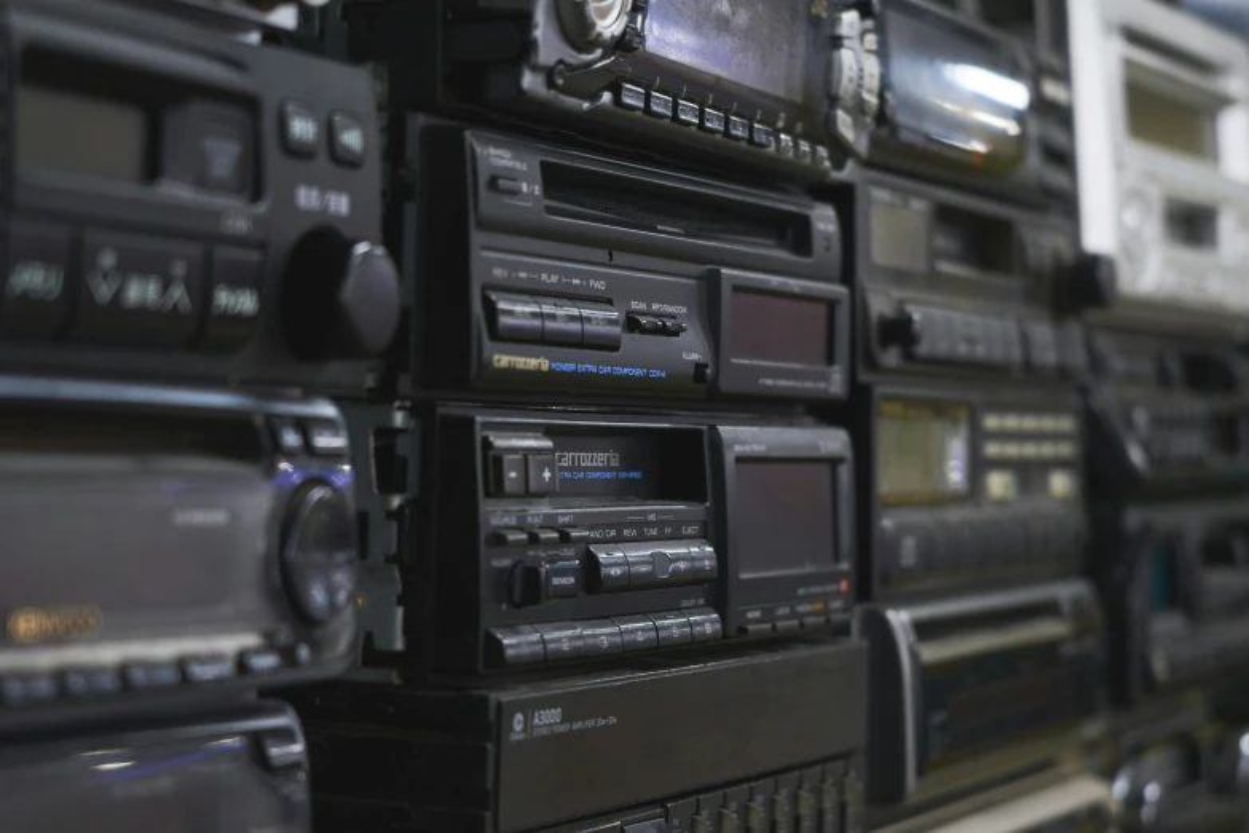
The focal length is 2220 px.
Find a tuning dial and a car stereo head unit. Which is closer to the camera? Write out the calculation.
Tuning dial: pixel (319, 552), depth ≈ 74.1 cm
Car stereo head unit: pixel (619, 538), depth ≈ 89.5 cm
Depths: 74.1 < 89.5
Answer: tuning dial
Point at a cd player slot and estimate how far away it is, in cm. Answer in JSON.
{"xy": [669, 209], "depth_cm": 96.7}
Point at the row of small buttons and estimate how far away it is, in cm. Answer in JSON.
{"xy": [600, 637], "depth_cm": 87.3}
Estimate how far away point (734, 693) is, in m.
0.954
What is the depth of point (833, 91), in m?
1.014
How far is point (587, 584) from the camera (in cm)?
87.4
